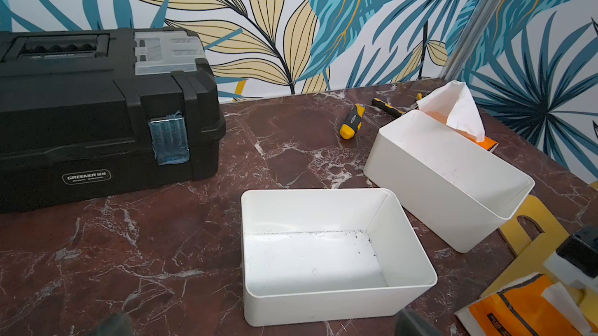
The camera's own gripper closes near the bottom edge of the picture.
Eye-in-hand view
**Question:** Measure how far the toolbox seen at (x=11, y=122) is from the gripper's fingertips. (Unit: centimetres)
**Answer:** 38 cm.

